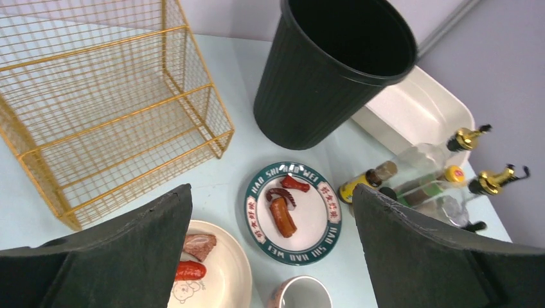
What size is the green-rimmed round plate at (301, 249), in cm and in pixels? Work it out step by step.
Physical size: about 19.8 cm
Edge pixels: (276, 163), (309, 263)
Size in the image = sqrt((309 - 276)^2 + (263 - 163)^2) = 105 px
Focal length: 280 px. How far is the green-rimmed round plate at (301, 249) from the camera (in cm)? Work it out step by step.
Distance = focal length * physical size / size in the image = 280 * 19.8 / 105 = 52.8 cm
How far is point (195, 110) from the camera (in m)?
0.554
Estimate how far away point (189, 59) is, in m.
0.629
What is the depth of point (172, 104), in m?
0.558
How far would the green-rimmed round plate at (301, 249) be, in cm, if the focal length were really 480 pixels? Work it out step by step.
Distance = focal length * physical size / size in the image = 480 * 19.8 / 105 = 90.5 cm
